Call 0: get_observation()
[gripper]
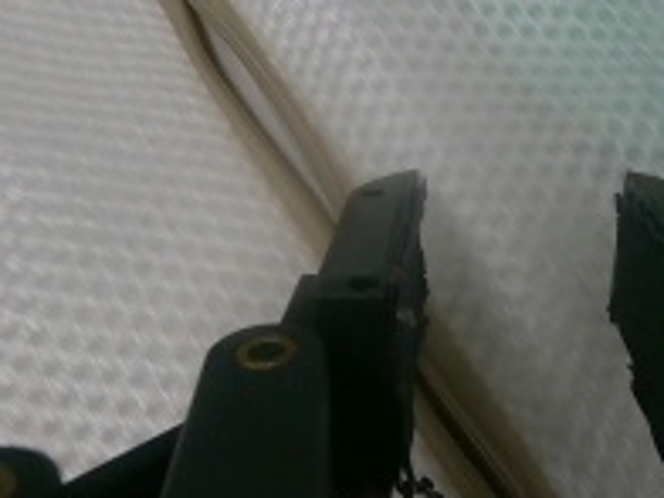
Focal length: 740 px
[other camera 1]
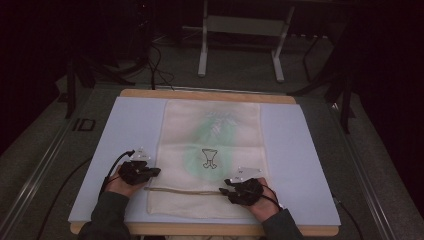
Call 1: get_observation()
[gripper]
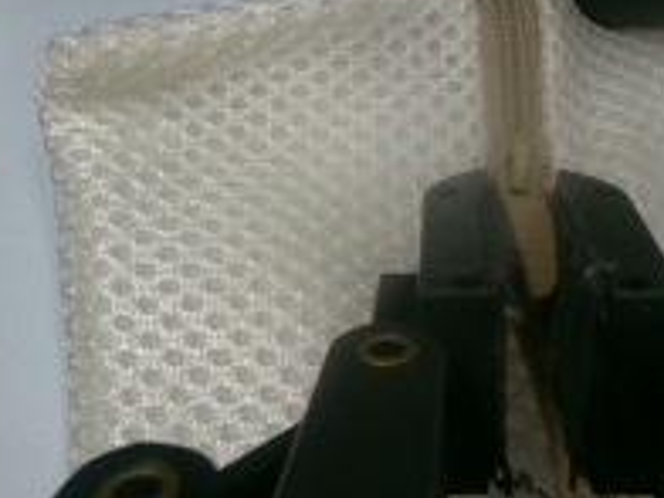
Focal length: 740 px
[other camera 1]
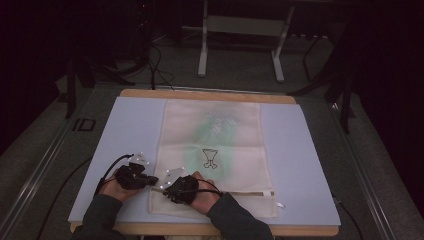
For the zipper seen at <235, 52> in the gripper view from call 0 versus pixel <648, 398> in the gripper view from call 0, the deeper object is the zipper seen at <235, 52> in the gripper view from call 0.
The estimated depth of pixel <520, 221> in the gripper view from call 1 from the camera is 98 mm.
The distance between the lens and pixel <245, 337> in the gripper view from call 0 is 76 mm.
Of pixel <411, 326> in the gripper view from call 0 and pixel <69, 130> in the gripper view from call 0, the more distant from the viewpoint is pixel <69, 130> in the gripper view from call 0.
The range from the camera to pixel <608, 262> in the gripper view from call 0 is 106 mm.
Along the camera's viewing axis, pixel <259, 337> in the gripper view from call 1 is 101 mm out.
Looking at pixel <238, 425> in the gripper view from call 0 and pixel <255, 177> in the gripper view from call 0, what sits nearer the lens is pixel <238, 425> in the gripper view from call 0.
